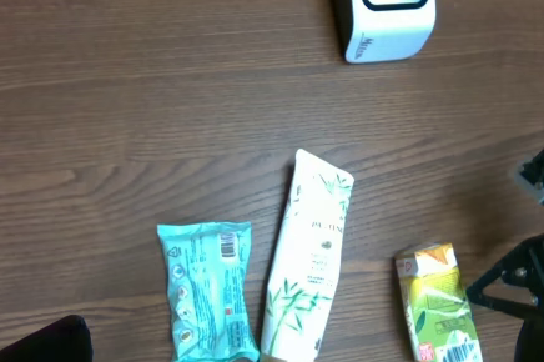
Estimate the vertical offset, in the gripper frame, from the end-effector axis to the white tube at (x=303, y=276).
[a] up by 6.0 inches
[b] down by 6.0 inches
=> [b]
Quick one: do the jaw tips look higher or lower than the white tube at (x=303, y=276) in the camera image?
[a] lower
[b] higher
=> [a]
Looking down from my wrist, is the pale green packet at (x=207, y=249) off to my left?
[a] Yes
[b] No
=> [a]
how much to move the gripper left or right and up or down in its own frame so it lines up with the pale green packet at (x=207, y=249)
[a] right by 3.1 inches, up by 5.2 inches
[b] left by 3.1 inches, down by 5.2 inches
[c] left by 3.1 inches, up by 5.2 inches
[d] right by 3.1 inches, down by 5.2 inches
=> [b]
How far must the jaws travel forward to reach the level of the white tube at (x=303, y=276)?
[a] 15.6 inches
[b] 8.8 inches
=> [b]
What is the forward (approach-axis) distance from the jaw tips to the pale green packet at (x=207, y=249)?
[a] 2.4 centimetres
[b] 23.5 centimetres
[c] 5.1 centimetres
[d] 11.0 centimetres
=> [b]
